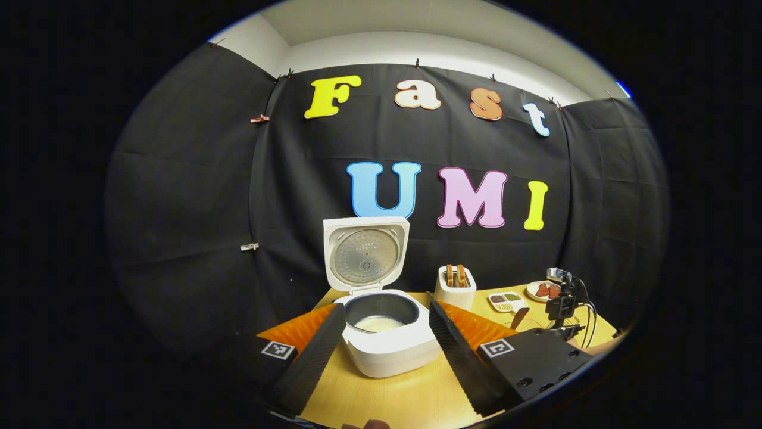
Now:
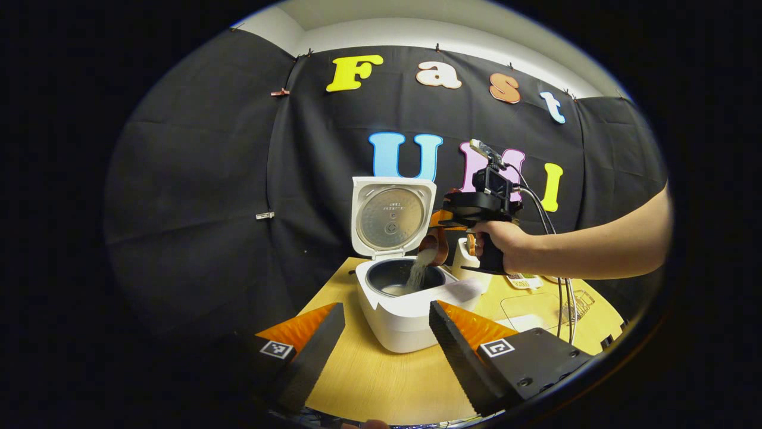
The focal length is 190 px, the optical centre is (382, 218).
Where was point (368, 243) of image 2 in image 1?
[344, 281]
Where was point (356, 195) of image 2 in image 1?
[327, 239]
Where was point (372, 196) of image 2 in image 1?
[343, 238]
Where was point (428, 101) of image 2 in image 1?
[406, 125]
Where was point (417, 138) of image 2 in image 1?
[395, 167]
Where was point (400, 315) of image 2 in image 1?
[372, 353]
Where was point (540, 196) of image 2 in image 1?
[524, 216]
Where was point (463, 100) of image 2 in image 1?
[442, 121]
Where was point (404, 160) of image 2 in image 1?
[382, 191]
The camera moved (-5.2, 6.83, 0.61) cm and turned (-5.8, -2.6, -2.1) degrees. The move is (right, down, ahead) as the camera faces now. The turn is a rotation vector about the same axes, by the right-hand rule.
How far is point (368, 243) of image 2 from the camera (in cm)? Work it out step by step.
Same point in image 1: (344, 281)
Lens distortion: too large to triangulate
Estimated depth ~ 53.8 cm
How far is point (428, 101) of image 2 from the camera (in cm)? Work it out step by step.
Same point in image 1: (406, 125)
Lens distortion: too large to triangulate
Estimated depth ~ 71.5 cm
